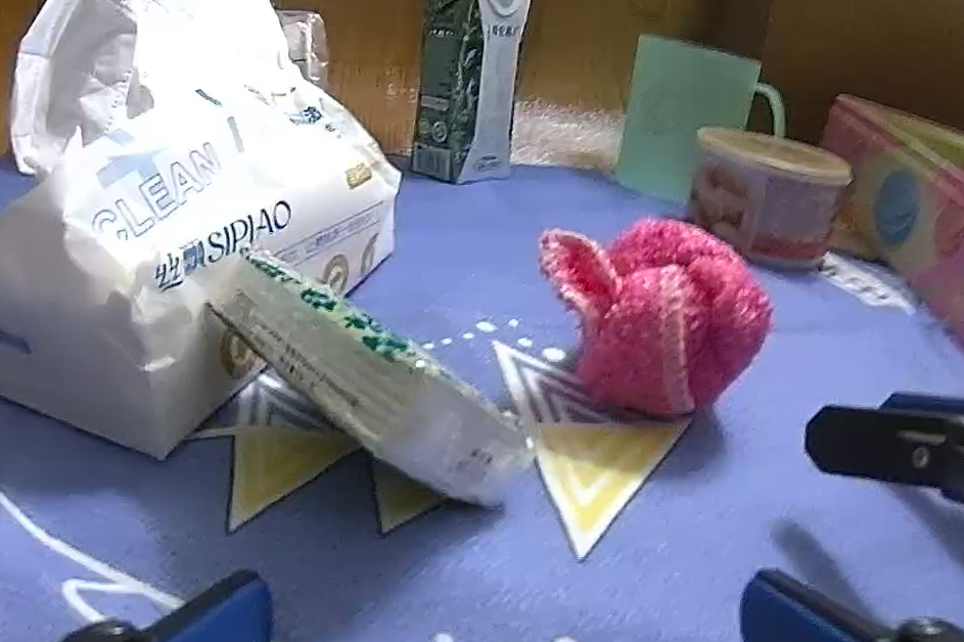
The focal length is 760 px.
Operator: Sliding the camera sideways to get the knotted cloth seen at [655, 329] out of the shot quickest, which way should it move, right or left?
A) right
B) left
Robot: B
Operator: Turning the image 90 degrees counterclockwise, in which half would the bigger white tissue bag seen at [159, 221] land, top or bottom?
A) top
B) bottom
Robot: B
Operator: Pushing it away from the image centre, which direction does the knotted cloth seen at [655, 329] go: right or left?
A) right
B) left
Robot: A
